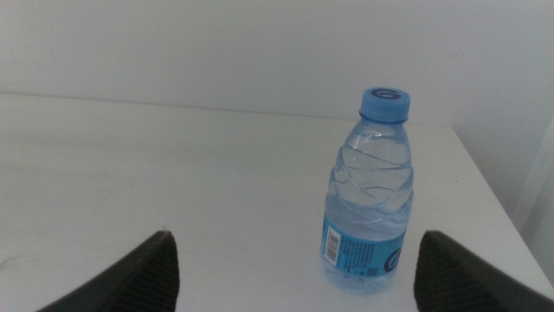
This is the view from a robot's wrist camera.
1. Would the gripper have to move left or right to meet the bottle at (370, 193)?
right
2. What is the depth value of the bottle at (370, 193)? I need it in inches. Roughly is fine. Number only.
10
